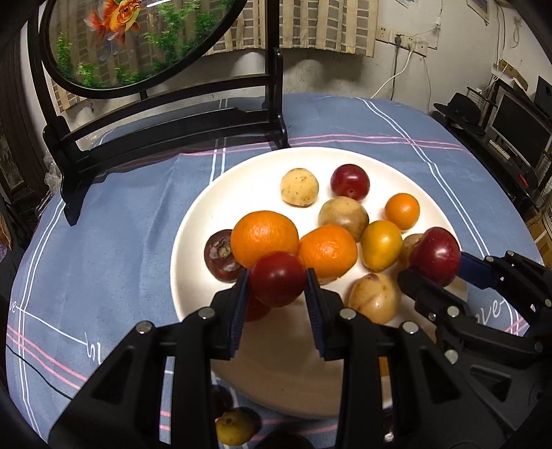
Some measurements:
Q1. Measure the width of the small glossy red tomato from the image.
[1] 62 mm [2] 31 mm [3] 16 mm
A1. 2

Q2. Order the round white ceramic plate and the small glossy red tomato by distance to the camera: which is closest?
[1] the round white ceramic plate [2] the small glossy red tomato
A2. 2

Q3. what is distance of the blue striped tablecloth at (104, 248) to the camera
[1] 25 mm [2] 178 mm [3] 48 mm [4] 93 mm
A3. 2

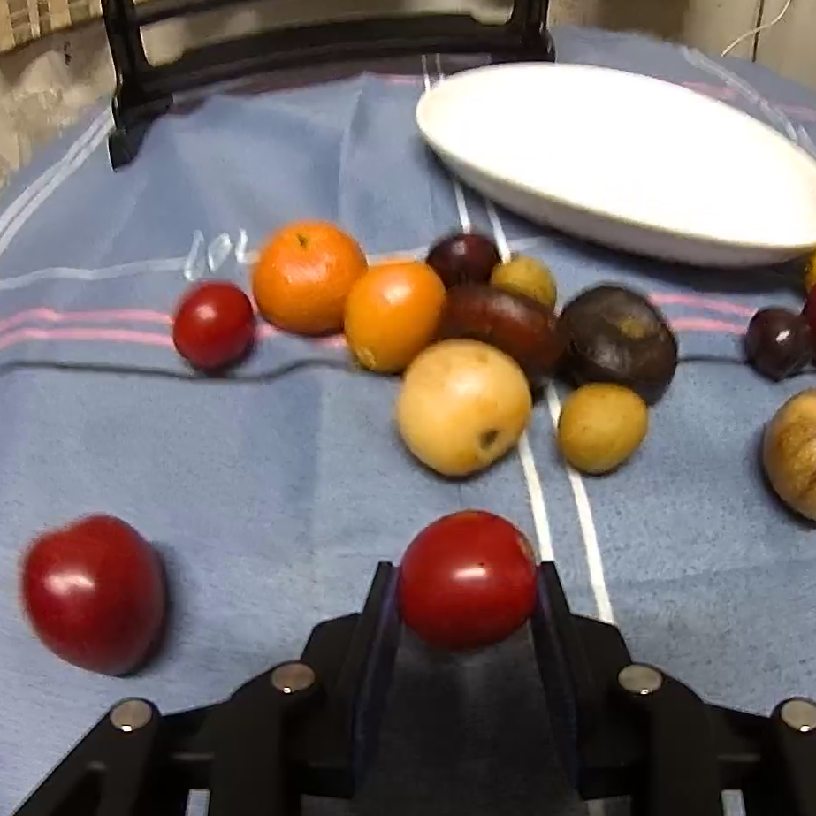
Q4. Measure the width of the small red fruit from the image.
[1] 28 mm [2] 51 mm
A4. 1

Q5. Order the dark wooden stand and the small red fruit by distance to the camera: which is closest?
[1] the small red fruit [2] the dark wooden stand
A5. 1

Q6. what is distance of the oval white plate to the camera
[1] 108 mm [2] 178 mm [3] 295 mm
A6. 3

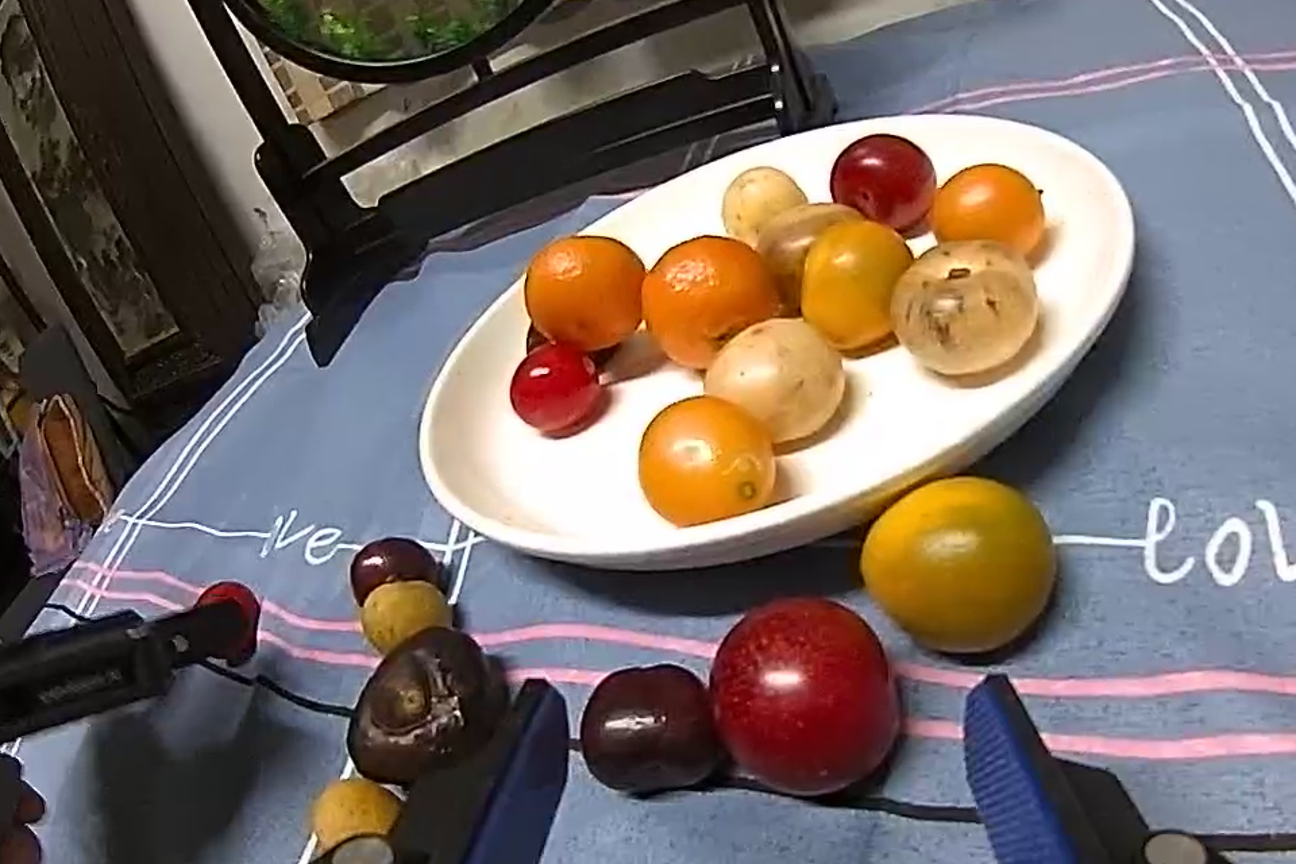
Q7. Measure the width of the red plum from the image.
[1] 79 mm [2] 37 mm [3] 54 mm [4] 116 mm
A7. 2

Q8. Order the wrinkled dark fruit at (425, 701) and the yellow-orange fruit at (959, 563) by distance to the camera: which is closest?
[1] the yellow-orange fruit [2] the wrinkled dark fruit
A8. 1

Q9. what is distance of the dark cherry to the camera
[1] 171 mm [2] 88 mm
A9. 1

